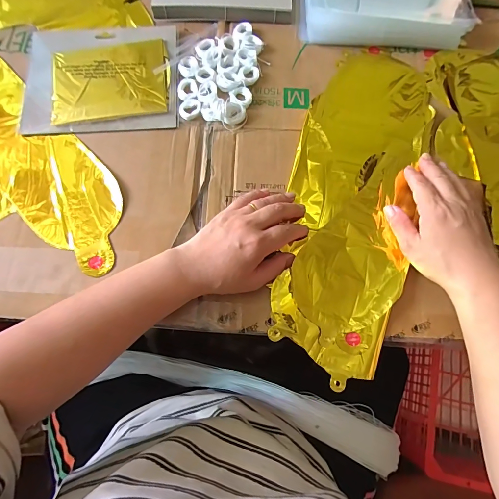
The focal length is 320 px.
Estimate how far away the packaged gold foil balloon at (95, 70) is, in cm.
41.3
